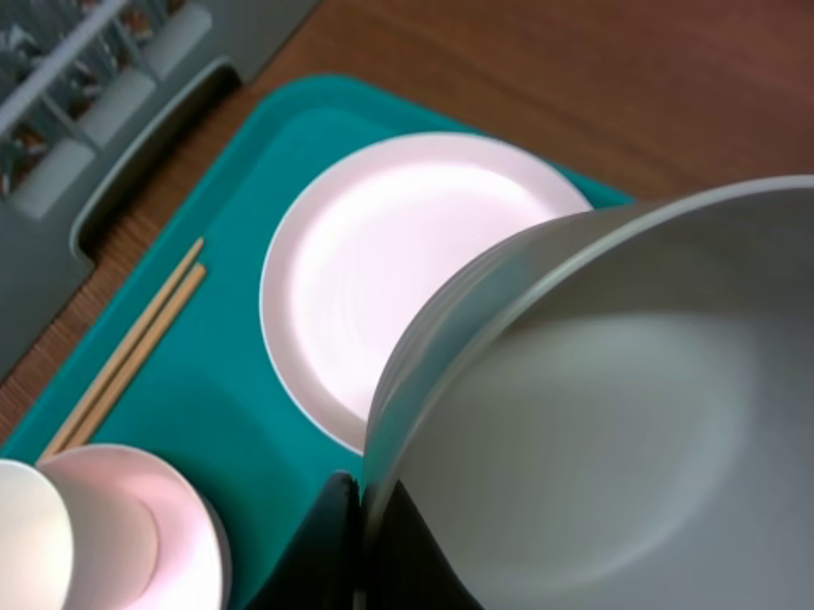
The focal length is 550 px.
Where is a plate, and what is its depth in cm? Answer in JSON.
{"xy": [421, 200], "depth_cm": 31.2}
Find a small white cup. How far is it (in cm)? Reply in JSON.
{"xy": [17, 539], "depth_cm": 19.8}
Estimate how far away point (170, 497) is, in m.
0.25
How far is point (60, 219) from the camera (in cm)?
29.9
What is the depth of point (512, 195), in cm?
30.3
